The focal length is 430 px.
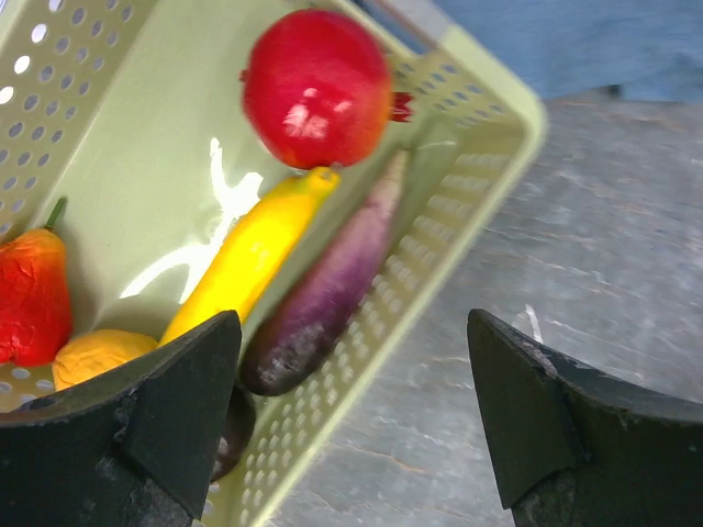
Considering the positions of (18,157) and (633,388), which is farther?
(18,157)

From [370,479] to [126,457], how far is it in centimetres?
28.5

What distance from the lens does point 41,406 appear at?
0.072 metres

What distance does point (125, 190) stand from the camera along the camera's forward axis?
0.845 ft

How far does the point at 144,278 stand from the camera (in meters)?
0.270

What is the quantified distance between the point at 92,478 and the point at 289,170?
0.221 metres

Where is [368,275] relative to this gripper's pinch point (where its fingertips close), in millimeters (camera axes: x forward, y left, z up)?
(103, -8, 12)

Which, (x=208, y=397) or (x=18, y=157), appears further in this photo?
(x=18, y=157)

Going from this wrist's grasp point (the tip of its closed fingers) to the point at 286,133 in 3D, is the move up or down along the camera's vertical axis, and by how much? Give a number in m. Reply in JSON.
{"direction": "up", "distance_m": 0.079}

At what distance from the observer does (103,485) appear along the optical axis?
0.224 feet

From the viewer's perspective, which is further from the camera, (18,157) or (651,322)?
(651,322)

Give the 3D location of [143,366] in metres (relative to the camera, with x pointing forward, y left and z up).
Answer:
(0.095, 0.048, -0.023)

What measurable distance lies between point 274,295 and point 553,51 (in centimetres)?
23.2

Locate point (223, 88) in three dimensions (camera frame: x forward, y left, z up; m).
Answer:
(0.252, 0.080, 0.103)

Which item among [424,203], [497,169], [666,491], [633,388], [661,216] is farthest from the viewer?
[661,216]

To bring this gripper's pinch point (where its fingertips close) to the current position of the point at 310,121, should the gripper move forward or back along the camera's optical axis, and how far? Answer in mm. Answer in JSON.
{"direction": "forward", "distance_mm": 45}

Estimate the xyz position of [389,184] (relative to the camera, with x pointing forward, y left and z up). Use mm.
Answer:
(251, -18, 46)

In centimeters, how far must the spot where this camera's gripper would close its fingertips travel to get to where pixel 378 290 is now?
10.2

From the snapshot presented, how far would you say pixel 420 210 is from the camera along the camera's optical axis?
26.9cm

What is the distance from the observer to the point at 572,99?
0.282m

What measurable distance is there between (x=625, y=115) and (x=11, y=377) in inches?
16.38

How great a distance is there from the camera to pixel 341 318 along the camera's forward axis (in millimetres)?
252

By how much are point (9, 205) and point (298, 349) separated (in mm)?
173

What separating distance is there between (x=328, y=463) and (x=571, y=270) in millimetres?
227

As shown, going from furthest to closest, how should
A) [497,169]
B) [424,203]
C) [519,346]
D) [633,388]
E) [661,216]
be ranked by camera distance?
[661,216] → [424,203] → [497,169] → [519,346] → [633,388]

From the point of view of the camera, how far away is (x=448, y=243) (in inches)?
8.30

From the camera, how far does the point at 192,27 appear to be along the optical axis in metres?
0.242
